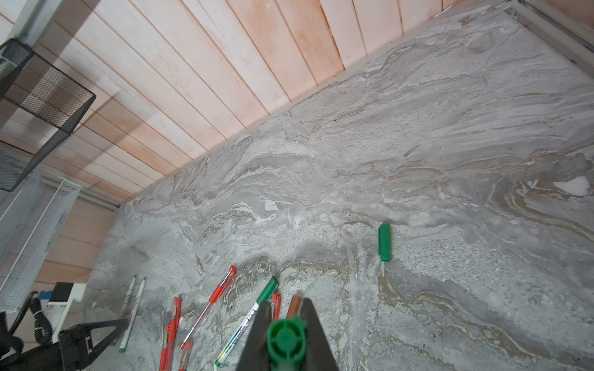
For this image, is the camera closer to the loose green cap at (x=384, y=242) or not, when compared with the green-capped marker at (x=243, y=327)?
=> Yes
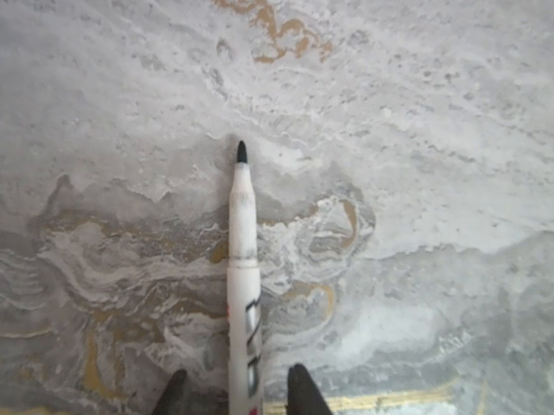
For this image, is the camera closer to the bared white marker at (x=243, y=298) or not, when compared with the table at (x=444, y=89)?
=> Yes
